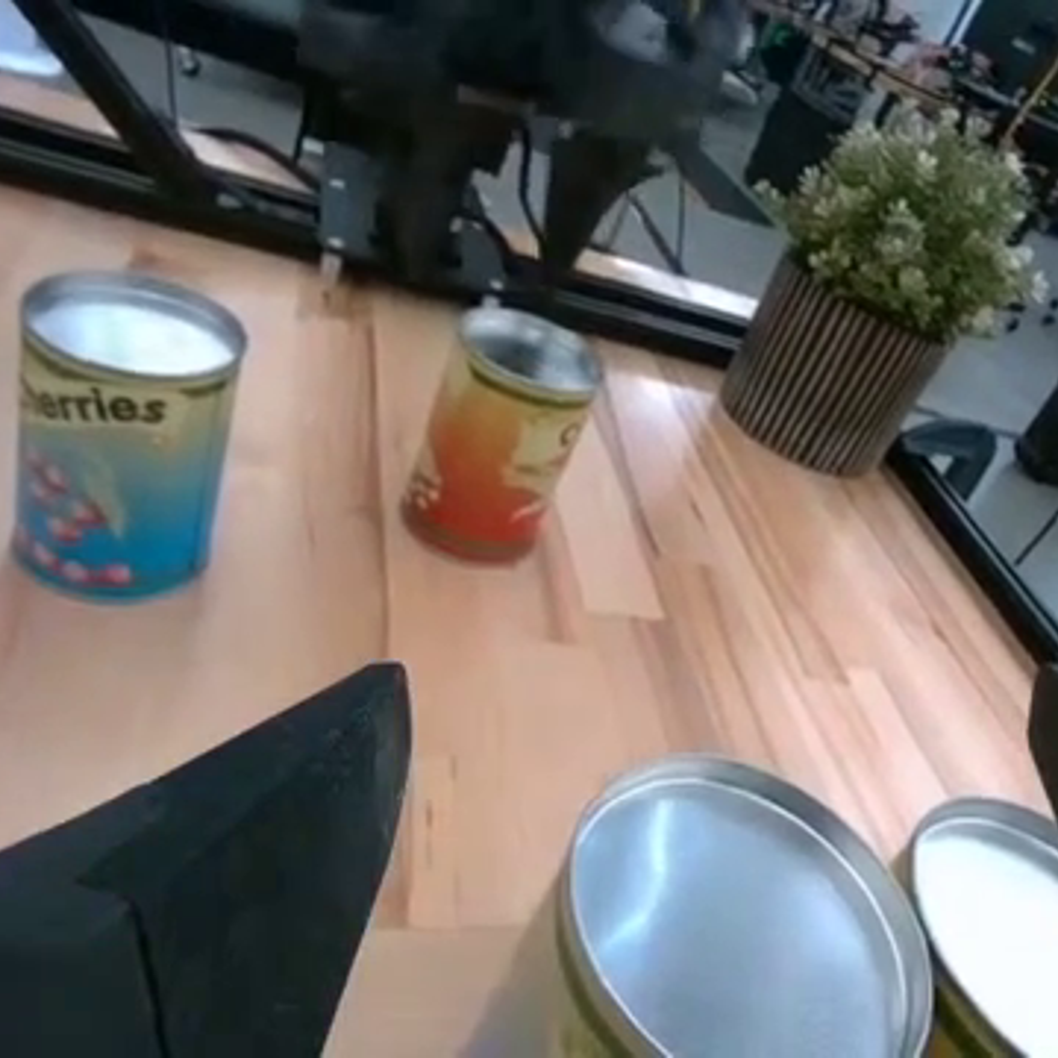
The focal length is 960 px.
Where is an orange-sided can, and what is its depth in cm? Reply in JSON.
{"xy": [518, 392], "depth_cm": 39.1}
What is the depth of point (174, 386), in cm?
30.3
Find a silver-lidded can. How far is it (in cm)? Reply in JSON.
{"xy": [721, 944], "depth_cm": 16.1}
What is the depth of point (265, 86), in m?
0.866
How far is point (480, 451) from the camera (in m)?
0.408
